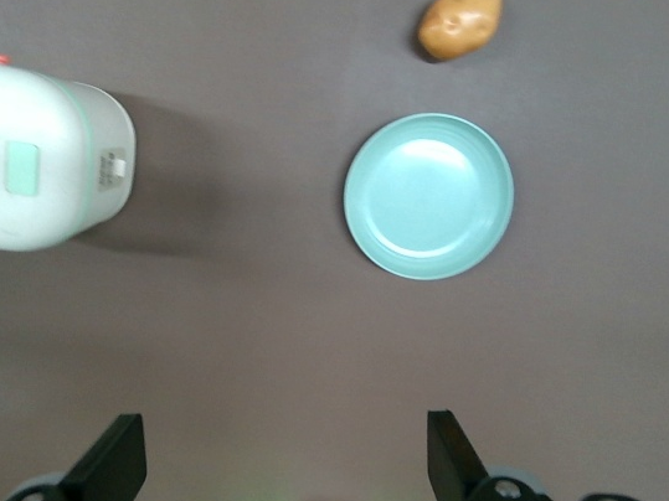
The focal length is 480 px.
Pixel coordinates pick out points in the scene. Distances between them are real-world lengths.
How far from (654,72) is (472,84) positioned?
214mm

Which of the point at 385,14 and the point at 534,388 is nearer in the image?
the point at 385,14

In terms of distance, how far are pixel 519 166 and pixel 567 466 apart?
43.8cm

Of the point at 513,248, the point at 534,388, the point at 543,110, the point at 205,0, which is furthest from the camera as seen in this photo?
the point at 534,388

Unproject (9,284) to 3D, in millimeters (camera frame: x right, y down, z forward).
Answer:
(-420, 44, 601)

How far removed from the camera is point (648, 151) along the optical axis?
58.4 centimetres

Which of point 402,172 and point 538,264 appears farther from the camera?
point 538,264

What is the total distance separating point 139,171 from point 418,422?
19.46 inches

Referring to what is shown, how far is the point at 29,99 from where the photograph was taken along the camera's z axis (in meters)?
0.386

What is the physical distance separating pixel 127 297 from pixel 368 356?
0.323 metres

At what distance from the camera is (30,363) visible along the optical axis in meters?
0.629

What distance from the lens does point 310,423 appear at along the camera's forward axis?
2.171 ft

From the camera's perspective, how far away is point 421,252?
23.57 inches

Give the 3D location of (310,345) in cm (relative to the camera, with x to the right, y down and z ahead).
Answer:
(-3.1, 12.5, 63.3)

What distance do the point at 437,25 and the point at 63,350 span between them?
0.610 meters

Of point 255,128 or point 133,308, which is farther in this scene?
point 133,308

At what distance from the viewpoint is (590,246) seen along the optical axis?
611 millimetres

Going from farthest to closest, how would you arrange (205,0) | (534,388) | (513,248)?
(534,388) > (513,248) > (205,0)

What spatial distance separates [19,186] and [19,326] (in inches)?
12.07

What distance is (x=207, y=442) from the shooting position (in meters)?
0.665

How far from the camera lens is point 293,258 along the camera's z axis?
60.3cm

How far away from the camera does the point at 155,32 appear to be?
0.534 metres

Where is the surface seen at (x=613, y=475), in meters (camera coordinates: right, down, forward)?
(0.400, 0.323, 0.697)
